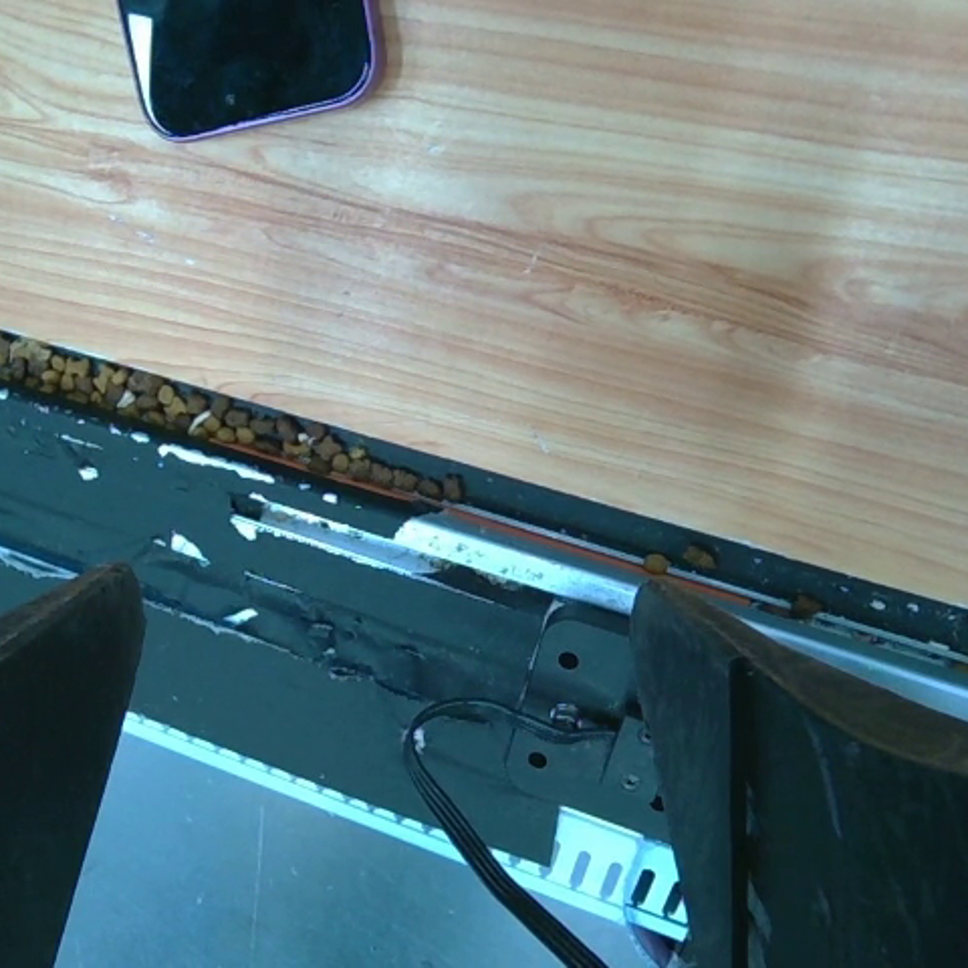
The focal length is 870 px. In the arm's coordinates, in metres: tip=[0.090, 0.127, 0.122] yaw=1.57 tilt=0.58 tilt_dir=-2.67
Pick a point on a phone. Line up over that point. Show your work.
Phone: at (245, 61)
Spot straight below the gripper: (511, 408)
Offset right in the picture ≈ -0.072 m
Offset up in the picture ≈ 0.093 m
Picture right, in the arm's axes = (cos(yaw), sin(yaw)) = (cos(1.57), sin(1.57)) = (0.001, 1.000)
Picture up, in the arm's axes = (-sin(yaw), cos(yaw)) = (-1.000, 0.001)
Move = offset right × picture right + offset up × picture up = -0.072 × (0.001, 1.000) + 0.093 × (-1.000, 0.001) = (-0.093, -0.072) m
New position = tip + move = (0.090, 0.127) + (-0.093, -0.072) = (-0.003, 0.055) m
Distance to move = √((-0.093)² + (-0.072)²) = 0.118 m
Lined up before moving (within 0.02 m)? 0.118 ≥ 0.02, so no
